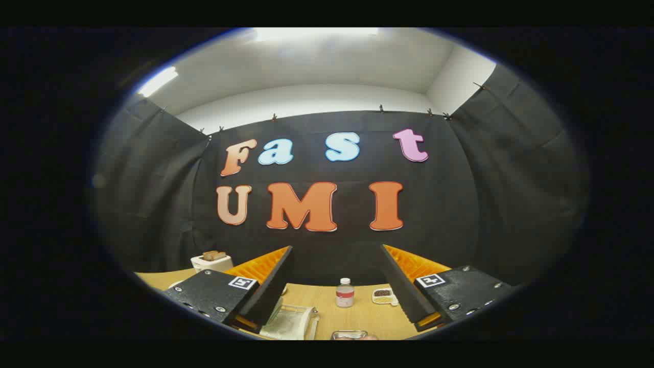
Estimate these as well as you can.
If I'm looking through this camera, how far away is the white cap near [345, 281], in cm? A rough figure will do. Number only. 42
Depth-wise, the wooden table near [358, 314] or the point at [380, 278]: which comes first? wooden table near [358, 314]
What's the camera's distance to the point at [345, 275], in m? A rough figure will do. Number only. 0.60
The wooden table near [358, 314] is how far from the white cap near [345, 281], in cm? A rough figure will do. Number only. 13
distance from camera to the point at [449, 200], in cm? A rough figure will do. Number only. 62
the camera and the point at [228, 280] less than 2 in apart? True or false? false
